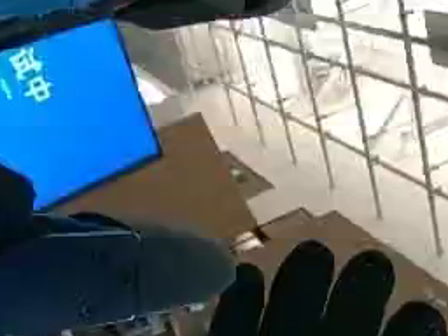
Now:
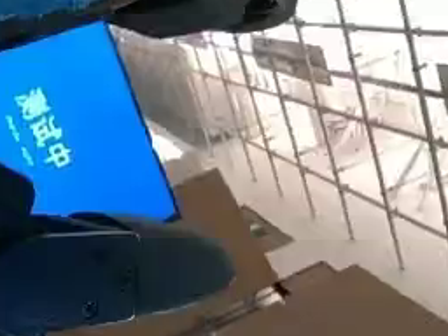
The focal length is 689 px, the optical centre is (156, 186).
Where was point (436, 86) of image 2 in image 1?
[422, 33]
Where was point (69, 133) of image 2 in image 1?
[50, 66]
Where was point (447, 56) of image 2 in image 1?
[434, 3]
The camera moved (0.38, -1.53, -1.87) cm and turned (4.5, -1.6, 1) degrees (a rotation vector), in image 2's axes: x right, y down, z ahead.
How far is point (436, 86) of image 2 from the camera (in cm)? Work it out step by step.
In image 1: (422, 33)
Lens distortion: small
Corrected for the turn = (422, 33) rotated by (-4.5, 1.6, -1) degrees = (438, 83)
Parallax in y = 83 - 86 = -3 px, too small to triangulate
Estimated depth ~ 316.4 cm
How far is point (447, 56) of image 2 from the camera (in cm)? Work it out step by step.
In image 1: (434, 3)
Lens distortion: small
Corrected for the turn = (434, 3) rotated by (-4.5, 1.6, -1) degrees = (449, 53)
Parallax in y = 53 - 56 = -3 px, too small to triangulate
Estimated depth ~ 305.3 cm
